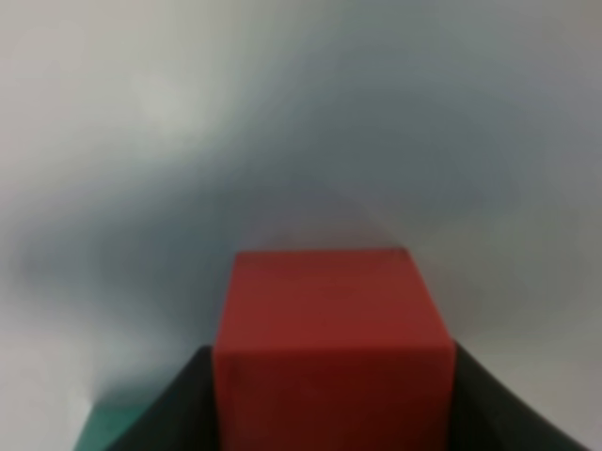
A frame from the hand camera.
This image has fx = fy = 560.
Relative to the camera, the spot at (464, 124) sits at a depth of 12.5 centimetres.
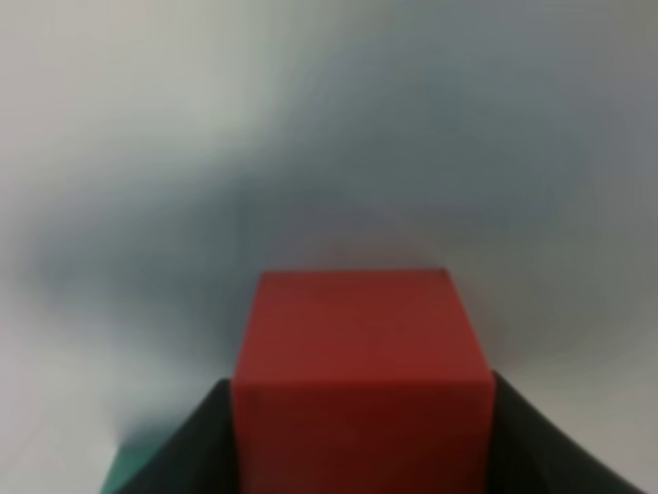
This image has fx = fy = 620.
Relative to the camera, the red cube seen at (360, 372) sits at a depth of 10.4 centimetres.
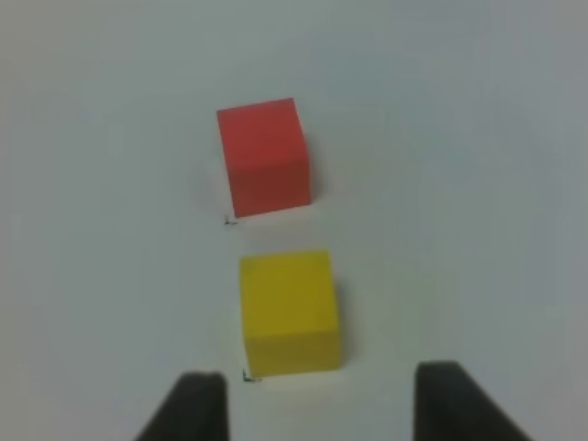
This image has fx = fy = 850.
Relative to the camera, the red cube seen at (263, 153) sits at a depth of 41.2 centimetres.
